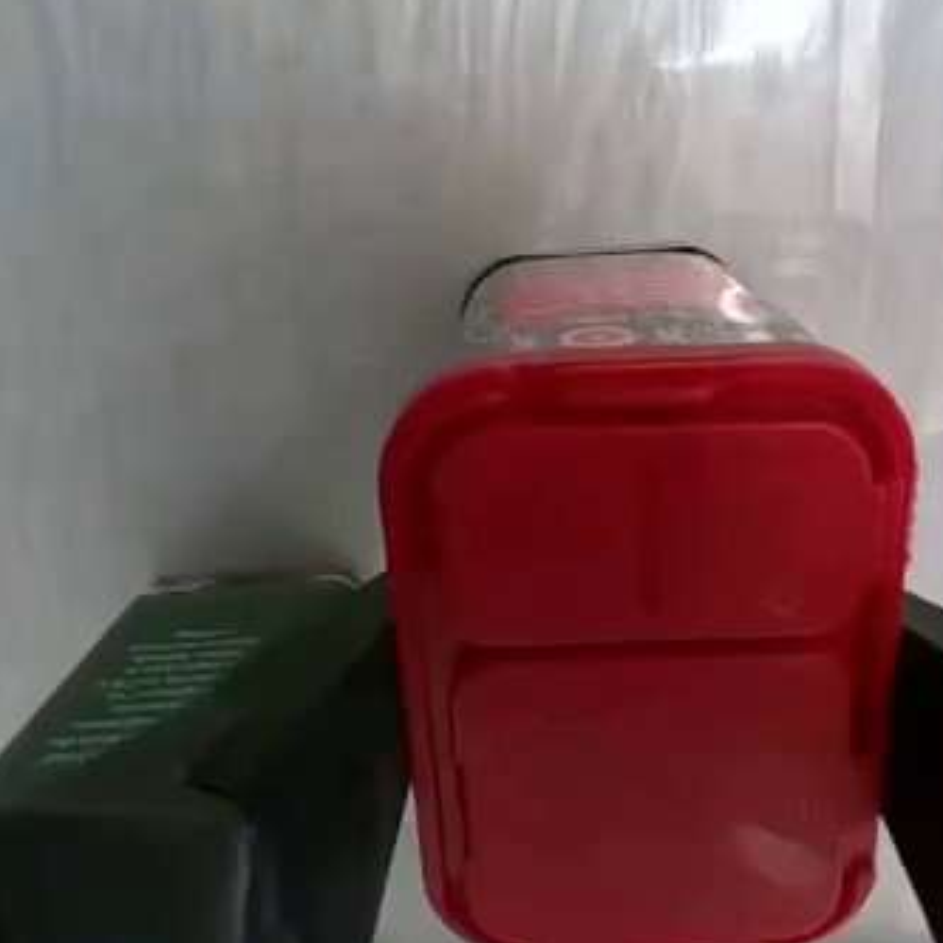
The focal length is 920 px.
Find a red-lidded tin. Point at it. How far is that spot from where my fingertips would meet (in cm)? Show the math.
Where the fingertips would meet: at (623, 610), depth ≈ 10.9 cm
Red-lidded tin: at (649, 463), depth ≈ 7.7 cm
Forward = object depth - fingertip depth = 7.7 - 10.9 = -3.2 cm
Right of the fingertips ≈ -0.1 cm
Down from the fingertips ≈ -1.8 cm
Total distance = √(forward² + right² + down²) = √((-3.2)² + (-0.1)² + (-1.8)²) = 3.7 cm
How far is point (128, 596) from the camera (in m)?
0.168
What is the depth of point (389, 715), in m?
0.092
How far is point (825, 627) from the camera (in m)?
0.082
